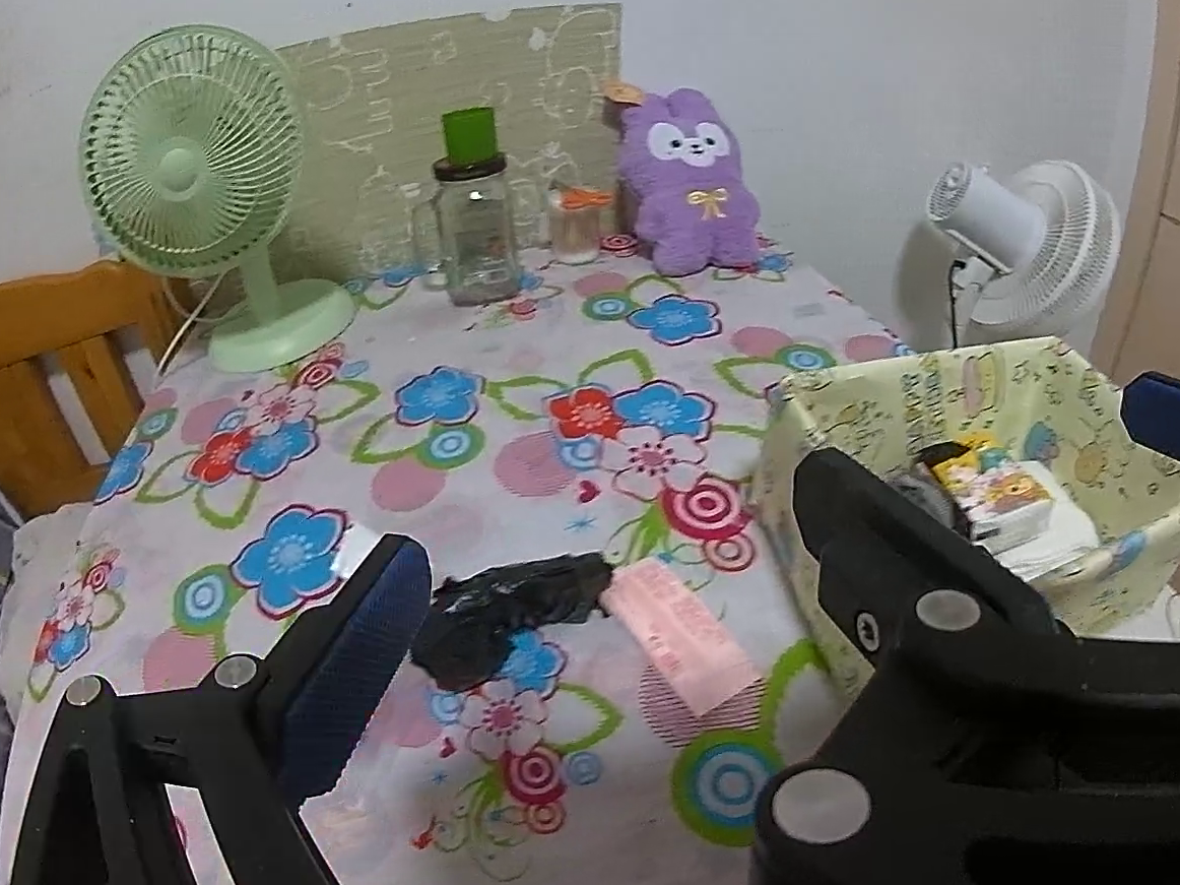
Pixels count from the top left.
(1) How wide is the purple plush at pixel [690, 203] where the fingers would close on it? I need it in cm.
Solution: 11.5 centimetres.
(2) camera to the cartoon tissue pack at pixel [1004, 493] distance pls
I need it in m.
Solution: 0.280 metres.
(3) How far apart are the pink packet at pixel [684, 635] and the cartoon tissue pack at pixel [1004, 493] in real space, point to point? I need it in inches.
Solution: 6.8 inches.
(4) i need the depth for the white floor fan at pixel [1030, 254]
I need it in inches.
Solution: 29.2 inches.
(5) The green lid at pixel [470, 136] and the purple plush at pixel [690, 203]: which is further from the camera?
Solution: The purple plush.
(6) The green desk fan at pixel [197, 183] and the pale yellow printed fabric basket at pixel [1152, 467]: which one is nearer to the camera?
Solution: The pale yellow printed fabric basket.
